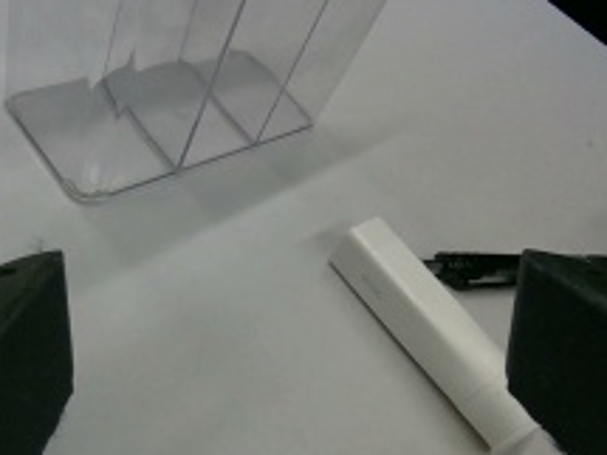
> Which object, point (300, 190) or point (88, 363), has more distance to the camera?
point (300, 190)
> Need the closer of point (599, 380) and point (424, 414) to the camera.
point (599, 380)
> Check whether the distance from the camera to point (18, 306) exceeds 18 cm. (yes/no)
no
> Depth of point (179, 230) from the viewer?
approximately 21.8 cm
> Depth reading at point (230, 134)?
approximately 24.1 cm
> Could you tell me how far apart point (300, 190) and point (599, 380) really are?
approximately 18.3 cm
